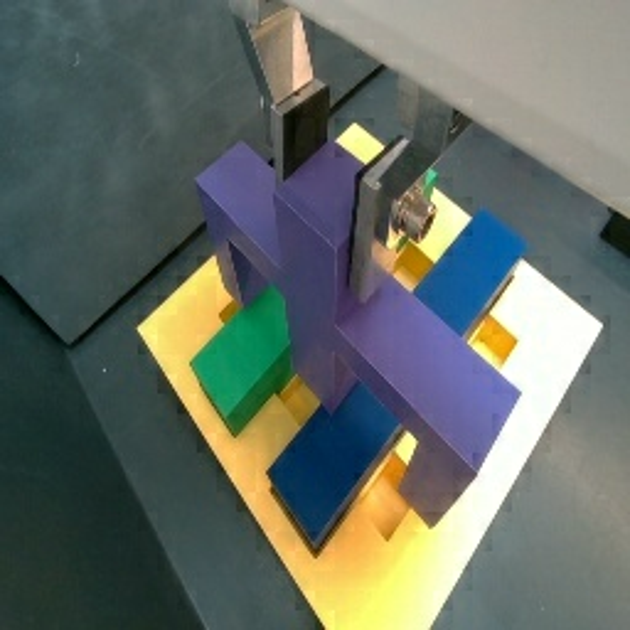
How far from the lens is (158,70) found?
1.123 ft

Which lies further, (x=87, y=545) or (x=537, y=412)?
(x=537, y=412)

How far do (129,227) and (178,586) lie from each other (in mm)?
227

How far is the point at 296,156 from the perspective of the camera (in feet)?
0.447

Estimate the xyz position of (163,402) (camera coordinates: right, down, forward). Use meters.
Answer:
(-0.116, 0.051, 0.310)

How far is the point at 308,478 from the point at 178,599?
0.120 m

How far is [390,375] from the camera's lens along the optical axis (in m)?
0.142

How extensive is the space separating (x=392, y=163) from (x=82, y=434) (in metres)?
0.268

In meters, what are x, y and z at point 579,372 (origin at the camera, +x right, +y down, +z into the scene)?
(0.214, 0.033, 0.301)

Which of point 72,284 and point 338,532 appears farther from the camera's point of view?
point 72,284

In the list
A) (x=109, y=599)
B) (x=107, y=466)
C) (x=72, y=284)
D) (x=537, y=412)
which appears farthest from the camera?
(x=72, y=284)

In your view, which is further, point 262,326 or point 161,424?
point 161,424

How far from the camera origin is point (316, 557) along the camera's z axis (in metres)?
0.212

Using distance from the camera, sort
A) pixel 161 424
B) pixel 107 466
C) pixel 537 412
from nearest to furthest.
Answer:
pixel 537 412, pixel 107 466, pixel 161 424

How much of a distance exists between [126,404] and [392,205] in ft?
0.904

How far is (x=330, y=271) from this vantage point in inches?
5.19

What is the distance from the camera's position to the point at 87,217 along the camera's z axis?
12.88 inches

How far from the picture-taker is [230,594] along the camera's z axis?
0.831 feet

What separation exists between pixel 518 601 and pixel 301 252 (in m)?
0.229

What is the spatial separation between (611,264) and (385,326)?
30.7 centimetres

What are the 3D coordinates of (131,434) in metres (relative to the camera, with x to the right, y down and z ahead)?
(-0.138, 0.069, 0.301)

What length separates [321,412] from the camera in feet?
0.700

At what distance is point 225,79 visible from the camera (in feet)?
1.216
